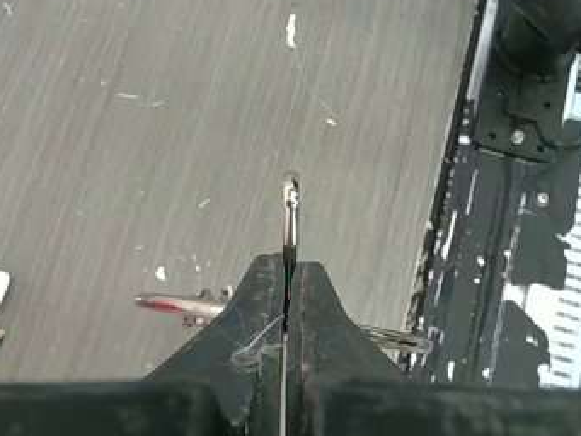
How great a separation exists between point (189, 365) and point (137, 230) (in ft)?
1.488

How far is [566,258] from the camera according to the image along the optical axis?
0.528 metres

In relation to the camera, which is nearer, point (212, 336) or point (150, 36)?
point (212, 336)

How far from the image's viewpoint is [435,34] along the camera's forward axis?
0.576 meters

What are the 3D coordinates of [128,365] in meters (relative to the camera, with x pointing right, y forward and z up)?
(-0.120, 0.500, -0.109)

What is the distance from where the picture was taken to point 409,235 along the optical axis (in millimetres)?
530

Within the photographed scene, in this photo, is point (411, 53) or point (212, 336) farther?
point (411, 53)

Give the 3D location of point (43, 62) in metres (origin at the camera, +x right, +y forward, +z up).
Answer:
(-0.209, 0.559, 0.132)

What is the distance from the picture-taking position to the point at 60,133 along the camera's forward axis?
54.4cm

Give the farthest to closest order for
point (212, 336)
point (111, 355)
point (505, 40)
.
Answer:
point (505, 40) → point (111, 355) → point (212, 336)

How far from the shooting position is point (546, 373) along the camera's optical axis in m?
0.505

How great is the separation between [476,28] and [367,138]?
146 millimetres

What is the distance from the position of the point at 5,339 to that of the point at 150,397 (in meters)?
0.517

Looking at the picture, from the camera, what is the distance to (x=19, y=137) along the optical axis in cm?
54.2

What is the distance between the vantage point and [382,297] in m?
0.518

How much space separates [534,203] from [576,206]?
1.38 inches

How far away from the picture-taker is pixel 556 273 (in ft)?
1.720

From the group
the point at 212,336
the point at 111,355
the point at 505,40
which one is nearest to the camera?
the point at 212,336

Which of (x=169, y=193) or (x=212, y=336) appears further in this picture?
(x=169, y=193)

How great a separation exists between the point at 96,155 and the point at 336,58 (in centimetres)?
21.6

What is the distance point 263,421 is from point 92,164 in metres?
0.501

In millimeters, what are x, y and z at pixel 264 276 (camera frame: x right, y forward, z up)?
(-5, 126, -11)

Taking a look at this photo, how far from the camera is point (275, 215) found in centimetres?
53.2
